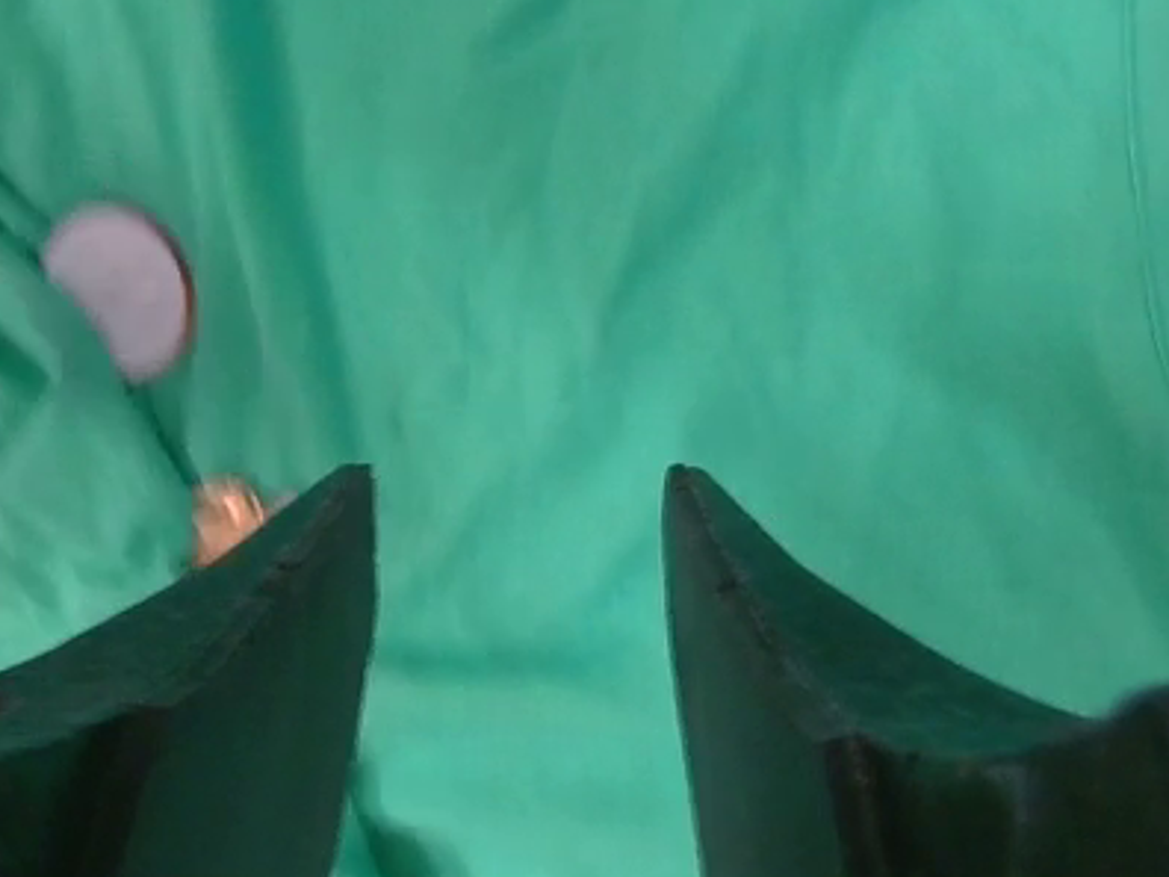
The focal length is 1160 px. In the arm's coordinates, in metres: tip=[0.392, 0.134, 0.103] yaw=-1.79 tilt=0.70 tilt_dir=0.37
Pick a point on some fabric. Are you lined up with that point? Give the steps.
Fabric: pixel (892, 87)
Going straight down, the gripper lands at: (719, 323)
Gap right in the image ≈ 0.029 m
Gap up in the image ≈ 0.045 m
Image right, in the arm's axes = (cos(yaw), sin(yaw)) = (cos(-1.79), sin(-1.79)) = (-0.217, -0.976)
Image up, in the arm's axes = (-sin(yaw), cos(yaw)) = (0.976, -0.217)
Move = gap right · image right + gap up · image up = 0.029 · (-0.217, -0.976) + 0.045 · (0.976, -0.217) = (0.038, -0.038) m
Target = tip + move = (0.392, 0.134) + (0.038, -0.038) = (0.430, 0.096) m
Distance to move = √(0.038² + (-0.038)²) = 0.054 m
Lined up (within 0.02 m)? 0.054 ≥ 0.02, so no
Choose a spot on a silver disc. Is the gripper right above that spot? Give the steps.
Silver disc: pixel (110, 252)
Going straight down, the gripper lands at: (719, 323)
Gap right in the image ≈ -0.154 m
Gap up in the image ≈ -0.002 m
Image right, in the arm's axes = (cos(yaw), sin(yaw)) = (cos(-1.79), sin(-1.79)) = (-0.217, -0.976)
Image up, in the arm's axes = (-sin(yaw), cos(yaw)) = (0.976, -0.217)
Move = gap right · image right + gap up · image up = -0.154 · (-0.217, -0.976) + (-0.002) · (0.976, -0.217) = (0.031, 0.151) m
Target = tip + move = (0.392, 0.134) + (0.031, 0.151) = (0.423, 0.285) m
Distance to move = √(0.031² + 0.151²) = 0.154 m
Lined up (within 0.02 m)? 0.154 ≥ 0.02, so no
